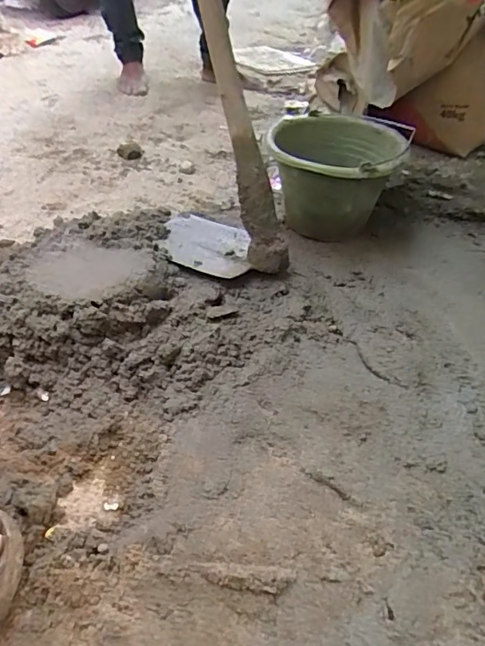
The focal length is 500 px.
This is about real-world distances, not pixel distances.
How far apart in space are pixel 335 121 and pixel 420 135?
0.27m

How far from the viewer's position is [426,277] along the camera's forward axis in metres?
0.87

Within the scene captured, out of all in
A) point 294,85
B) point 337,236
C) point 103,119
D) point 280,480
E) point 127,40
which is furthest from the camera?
point 294,85

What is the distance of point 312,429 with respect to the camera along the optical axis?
632 millimetres

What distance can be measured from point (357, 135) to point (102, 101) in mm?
834

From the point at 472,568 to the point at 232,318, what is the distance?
1.464 ft

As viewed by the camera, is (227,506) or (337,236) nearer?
(227,506)

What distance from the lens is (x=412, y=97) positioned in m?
1.06

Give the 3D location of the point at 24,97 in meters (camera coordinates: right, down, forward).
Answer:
(-0.607, -0.627, 1.428)

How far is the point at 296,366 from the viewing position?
2.313ft

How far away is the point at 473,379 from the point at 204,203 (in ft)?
2.20

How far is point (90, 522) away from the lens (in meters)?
0.54

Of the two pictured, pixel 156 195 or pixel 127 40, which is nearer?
pixel 156 195

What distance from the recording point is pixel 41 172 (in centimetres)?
111.7

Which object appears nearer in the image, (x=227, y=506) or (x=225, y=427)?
(x=227, y=506)

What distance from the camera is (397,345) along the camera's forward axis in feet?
2.43

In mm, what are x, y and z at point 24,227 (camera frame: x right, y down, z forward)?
(-409, -178, 961)

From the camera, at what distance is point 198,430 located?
62.2 centimetres

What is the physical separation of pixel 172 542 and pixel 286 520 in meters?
0.12

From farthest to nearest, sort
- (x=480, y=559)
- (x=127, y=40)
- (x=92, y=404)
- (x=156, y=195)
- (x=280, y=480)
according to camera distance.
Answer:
(x=127, y=40) > (x=156, y=195) > (x=92, y=404) > (x=280, y=480) > (x=480, y=559)

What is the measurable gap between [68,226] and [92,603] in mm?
633

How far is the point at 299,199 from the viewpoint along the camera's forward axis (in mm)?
907

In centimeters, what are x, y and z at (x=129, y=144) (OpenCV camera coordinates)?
(-27.4, -43.5, 124.0)
